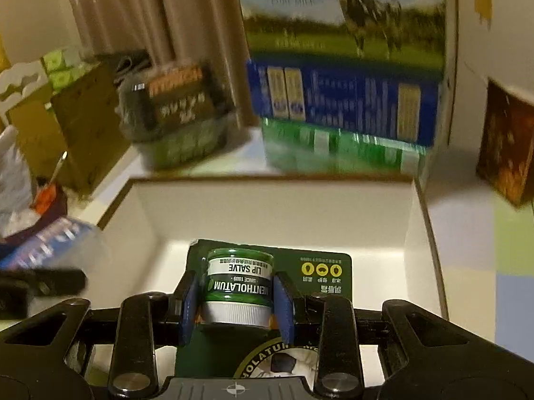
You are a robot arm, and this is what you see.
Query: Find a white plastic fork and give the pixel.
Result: I can't tell, because I don't see any white plastic fork.
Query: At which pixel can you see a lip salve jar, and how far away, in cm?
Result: (238,287), 12.1 cm
